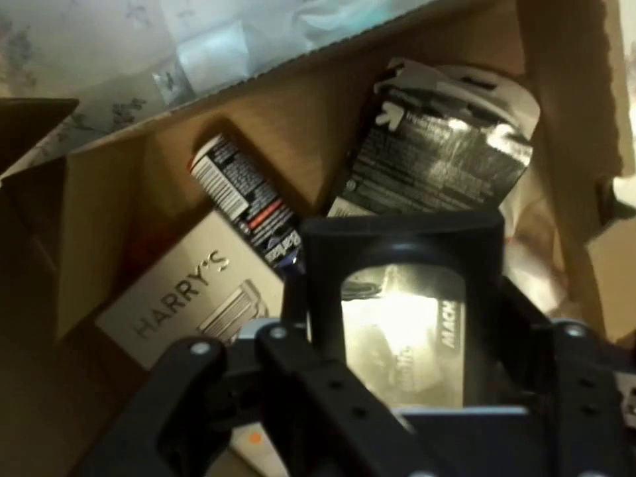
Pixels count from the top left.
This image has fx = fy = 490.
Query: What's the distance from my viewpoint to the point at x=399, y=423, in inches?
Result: about 3.3 in
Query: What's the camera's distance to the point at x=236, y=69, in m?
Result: about 0.271 m
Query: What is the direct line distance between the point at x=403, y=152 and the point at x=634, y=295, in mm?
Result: about 133 mm
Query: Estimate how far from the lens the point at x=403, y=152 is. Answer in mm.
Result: about 275 mm
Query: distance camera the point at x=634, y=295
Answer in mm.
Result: about 230 mm
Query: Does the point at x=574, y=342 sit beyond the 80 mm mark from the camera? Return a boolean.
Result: true
